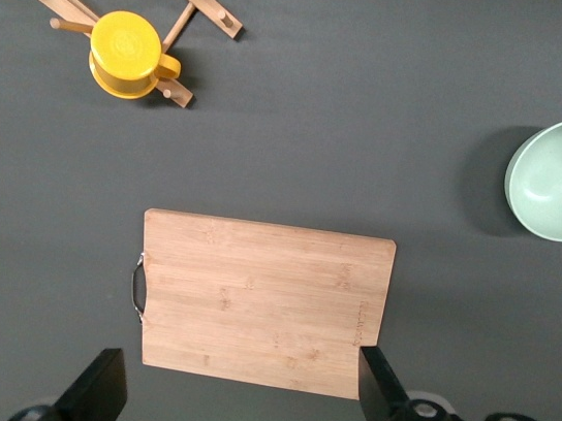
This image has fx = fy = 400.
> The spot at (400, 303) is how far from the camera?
0.541 meters.
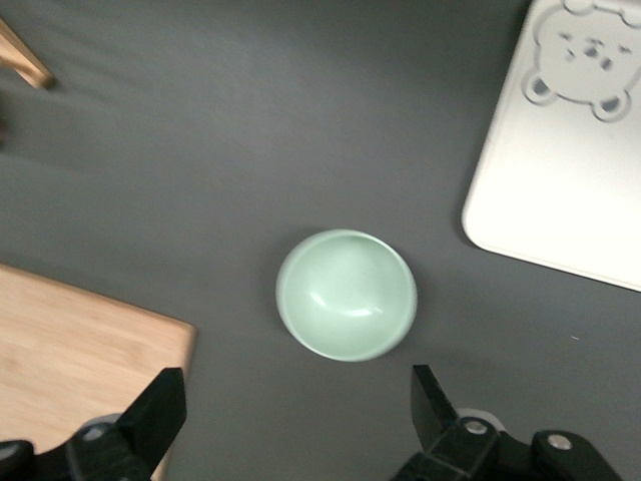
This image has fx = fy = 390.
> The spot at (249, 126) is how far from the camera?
0.427 meters.
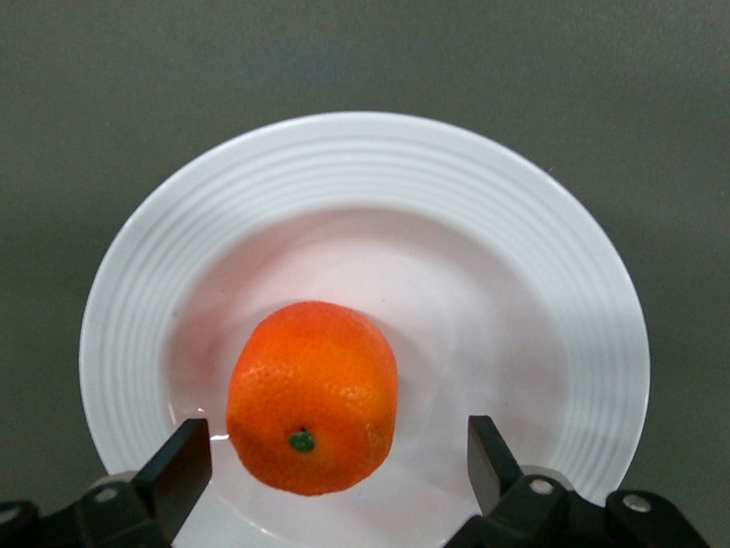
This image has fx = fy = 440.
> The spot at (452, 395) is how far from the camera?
0.194 meters.
